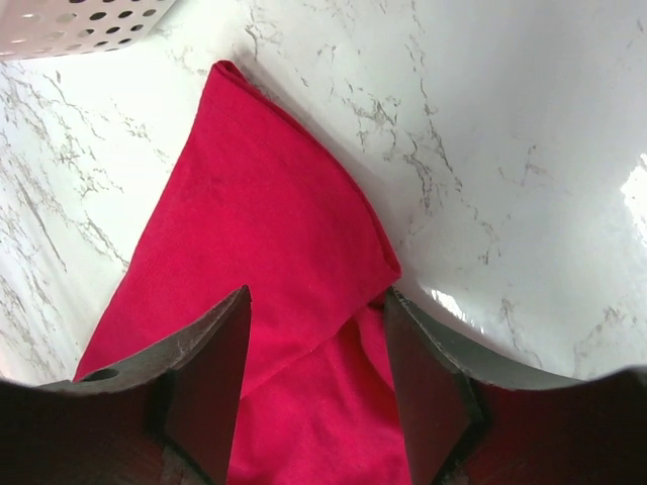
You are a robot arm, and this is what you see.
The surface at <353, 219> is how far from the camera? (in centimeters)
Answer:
~16.0 centimeters
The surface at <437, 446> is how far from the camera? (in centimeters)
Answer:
~8.2 centimeters
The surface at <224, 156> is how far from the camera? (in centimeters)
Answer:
~18.4 centimeters
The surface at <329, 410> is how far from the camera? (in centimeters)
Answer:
~18.7 centimeters
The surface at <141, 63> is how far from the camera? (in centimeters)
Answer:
~20.7 centimeters
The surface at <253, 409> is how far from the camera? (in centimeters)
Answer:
~22.7 centimeters
